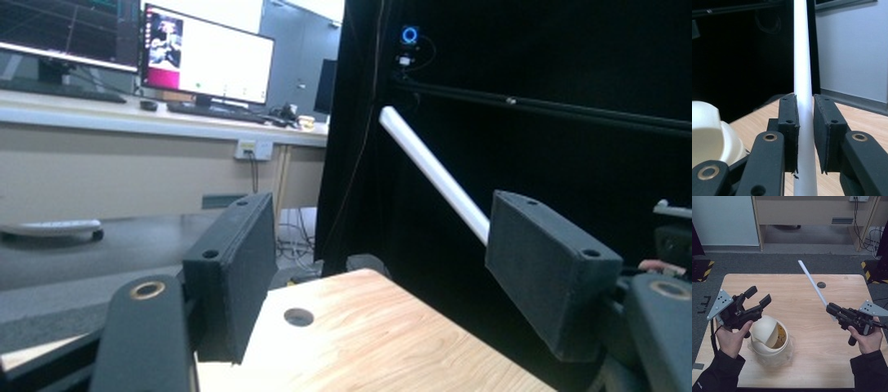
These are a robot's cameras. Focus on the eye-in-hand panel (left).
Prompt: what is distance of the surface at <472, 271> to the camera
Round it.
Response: 5 feet.

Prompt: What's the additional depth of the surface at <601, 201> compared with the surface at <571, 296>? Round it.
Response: 3 feet.

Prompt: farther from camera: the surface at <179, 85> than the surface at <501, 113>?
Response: Yes.

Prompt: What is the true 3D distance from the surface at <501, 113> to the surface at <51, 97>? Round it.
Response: 5 feet.

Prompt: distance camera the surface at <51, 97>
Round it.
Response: 4 feet.

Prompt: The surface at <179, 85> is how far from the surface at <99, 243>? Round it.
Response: 3 feet.

